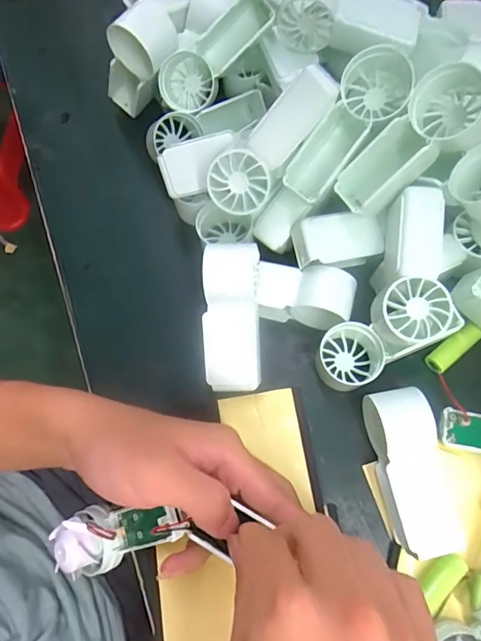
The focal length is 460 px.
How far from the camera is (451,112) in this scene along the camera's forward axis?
274mm

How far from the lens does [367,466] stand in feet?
0.968

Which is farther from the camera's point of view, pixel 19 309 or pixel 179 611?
pixel 19 309

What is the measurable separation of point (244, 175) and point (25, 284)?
98.2cm

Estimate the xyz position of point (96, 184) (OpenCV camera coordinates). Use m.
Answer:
(-0.118, -0.112, 0.375)

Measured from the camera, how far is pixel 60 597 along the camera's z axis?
0.362 meters

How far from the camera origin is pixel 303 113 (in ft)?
0.833

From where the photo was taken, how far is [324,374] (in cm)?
31.6

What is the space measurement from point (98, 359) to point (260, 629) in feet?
0.734

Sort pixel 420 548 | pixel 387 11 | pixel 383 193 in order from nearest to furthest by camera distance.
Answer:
pixel 420 548
pixel 383 193
pixel 387 11

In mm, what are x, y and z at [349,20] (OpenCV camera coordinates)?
(72, -200, 303)

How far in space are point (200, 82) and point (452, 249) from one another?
0.746 feet

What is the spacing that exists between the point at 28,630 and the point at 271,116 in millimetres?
389

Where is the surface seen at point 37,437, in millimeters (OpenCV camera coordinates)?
(-115, 66, 257)

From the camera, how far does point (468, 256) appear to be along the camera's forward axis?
307mm

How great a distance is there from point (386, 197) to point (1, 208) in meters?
1.052

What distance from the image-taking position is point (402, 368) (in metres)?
0.318

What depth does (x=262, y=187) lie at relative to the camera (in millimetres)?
278

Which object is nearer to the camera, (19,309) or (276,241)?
(276,241)

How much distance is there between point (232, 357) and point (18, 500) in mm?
271

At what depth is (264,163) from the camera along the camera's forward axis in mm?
272

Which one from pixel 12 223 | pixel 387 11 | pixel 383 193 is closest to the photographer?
pixel 383 193

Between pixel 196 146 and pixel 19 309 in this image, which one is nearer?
pixel 196 146
